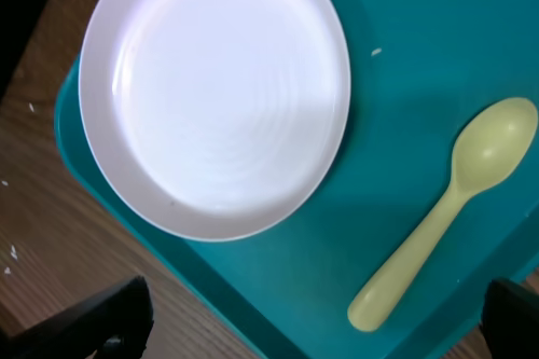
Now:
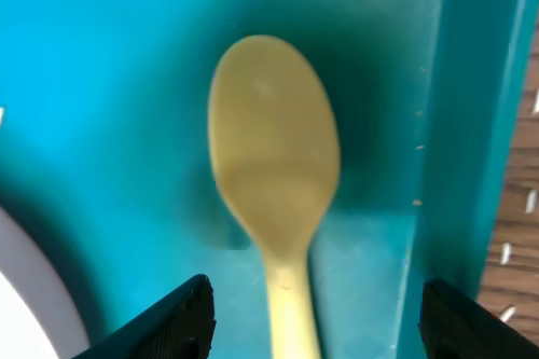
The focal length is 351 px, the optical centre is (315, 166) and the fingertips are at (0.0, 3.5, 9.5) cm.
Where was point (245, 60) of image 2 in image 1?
[513, 107]
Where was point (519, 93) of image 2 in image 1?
out of view
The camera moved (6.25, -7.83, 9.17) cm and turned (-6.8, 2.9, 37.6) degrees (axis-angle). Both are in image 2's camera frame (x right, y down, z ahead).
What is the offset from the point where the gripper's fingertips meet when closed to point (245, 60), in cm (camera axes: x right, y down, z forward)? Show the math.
Same point in image 1: (513, 107)
Lens distortion: small
Corrected for the turn = (513, 107) rotated by (6.8, -2.9, -37.6) degrees = (409, -39)
Disparity in x = 409 - 245 = 164 px
Pixels from centre = 409 - 315 = 94 px
Depth = (focal length * move right - pixels from centre * move ahead) / disparity = (351 * 6.25 - 94 * 9.17) / 164 = (2193.75 - 861.98) / 164 = 1331.77 / 164 = 8.1 cm
Right of the camera = (x - centre x) * depth / focal length = (245 - 315) * 8.1 / 351 = -1.6 cm
Down from the camera = (y - centre y) * depth / focal length = (60 - 166) * 8.1 / 351 = -2.4 cm
From the fingertips = (right, down, depth) - fingertips = (-1.6, -2.4, 8.1) - (0.0, 3.5, 9.5) = (-1.6, -5.9, -1.4) cm
Between the fingers? no
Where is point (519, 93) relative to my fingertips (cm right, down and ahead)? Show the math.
Same point in image 1: out of view, so can't triangulate
Depth by eye ≈ 8.0 cm
Right of the camera = (x - centre x) * depth / focal length = (519 - 315) * 8.0 / 351 = 4.6 cm
Down from the camera = (y - centre y) * depth / focal length = (93 - 166) * 8.0 / 351 = -1.7 cm
From the fingertips = (right, down, depth) - fingertips = (4.6, -1.7, 8.0) - (0.0, 3.5, 9.5) = (4.6, -5.2, -1.5) cm
Between the fingers? no
